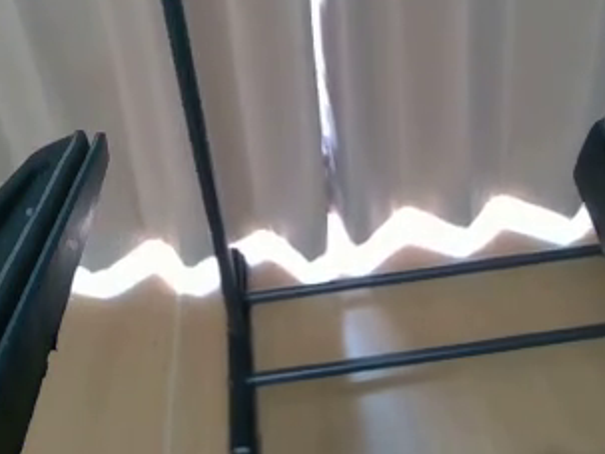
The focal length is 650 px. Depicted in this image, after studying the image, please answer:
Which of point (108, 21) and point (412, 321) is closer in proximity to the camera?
point (108, 21)

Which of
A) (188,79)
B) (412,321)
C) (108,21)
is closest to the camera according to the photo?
(188,79)

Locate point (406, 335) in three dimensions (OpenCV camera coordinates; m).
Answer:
(0.157, 0.162, 1.019)

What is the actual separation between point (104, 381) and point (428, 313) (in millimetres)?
507

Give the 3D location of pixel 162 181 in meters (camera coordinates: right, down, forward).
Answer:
(-0.224, -0.075, 1.047)

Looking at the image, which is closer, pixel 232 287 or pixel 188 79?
pixel 188 79

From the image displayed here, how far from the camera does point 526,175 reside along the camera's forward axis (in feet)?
3.630

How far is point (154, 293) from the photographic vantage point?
44.60 inches

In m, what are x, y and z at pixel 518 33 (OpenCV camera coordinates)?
(0.312, -0.282, 0.939)

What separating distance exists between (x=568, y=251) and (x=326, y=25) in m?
0.556

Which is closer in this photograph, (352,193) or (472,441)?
(472,441)

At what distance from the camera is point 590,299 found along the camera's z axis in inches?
40.68

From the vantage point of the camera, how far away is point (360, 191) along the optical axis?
1074 mm

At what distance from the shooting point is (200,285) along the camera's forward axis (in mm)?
1125

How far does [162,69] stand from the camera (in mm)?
905

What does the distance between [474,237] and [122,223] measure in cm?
59.9

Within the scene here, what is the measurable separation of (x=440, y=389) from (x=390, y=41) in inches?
19.51

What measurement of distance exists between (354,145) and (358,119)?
0.145 feet

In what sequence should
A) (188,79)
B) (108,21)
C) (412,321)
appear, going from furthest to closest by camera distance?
(412,321) > (108,21) > (188,79)

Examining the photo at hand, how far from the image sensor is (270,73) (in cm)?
94.4

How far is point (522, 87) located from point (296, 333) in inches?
20.24

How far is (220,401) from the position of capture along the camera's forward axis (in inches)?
37.67

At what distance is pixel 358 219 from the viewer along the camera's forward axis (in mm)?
1109
